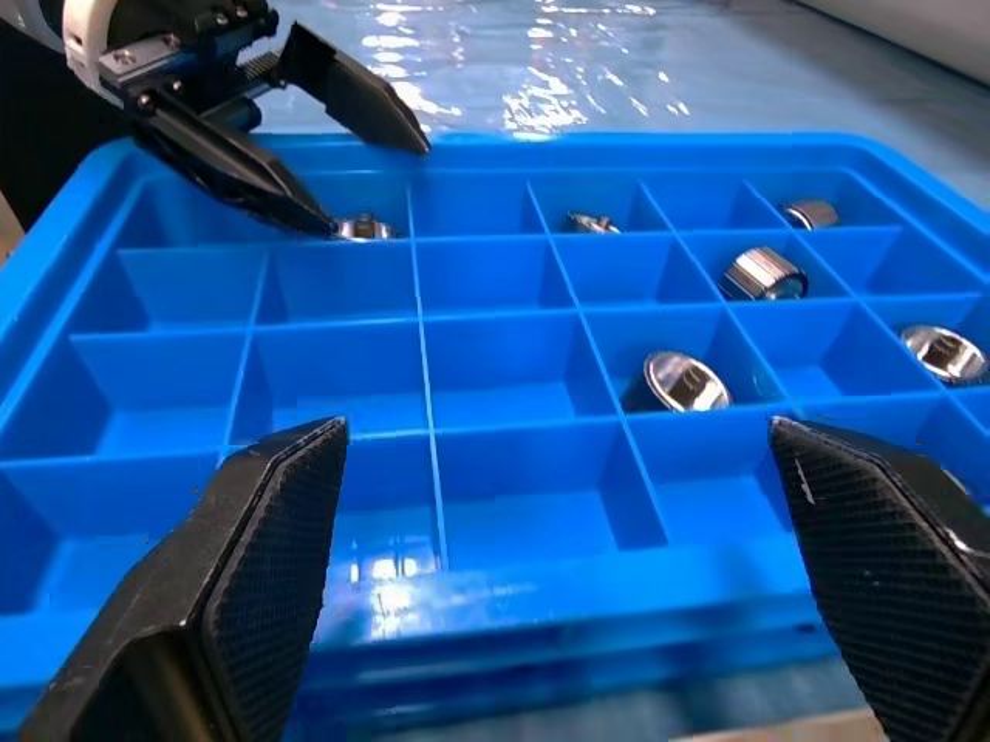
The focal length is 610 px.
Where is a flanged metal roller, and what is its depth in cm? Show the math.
Position in the image: (675, 382)
Edge pixels: (631, 382), (719, 380)
Size in pixels = √((719 − 631)² + (382 − 380)²) = 88 px
Physical size ≈ 2.9 cm
Depth = focal length × physical size ÷ size in pixels = 610 × 2.9 ÷ 88 = 20.1 cm
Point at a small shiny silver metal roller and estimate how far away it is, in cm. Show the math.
Position in the image: (758, 274)
Edge pixels: (726, 272), (803, 272)
Size in pixels = 803 − 726 = 77 px
Physical size ≈ 2.9 cm
Depth = focal length × physical size ÷ size in pixels = 610 × 2.9 ÷ 77 = 23.0 cm
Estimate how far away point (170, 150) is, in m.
0.213
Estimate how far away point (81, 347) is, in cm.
18.6
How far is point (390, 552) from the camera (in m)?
0.178
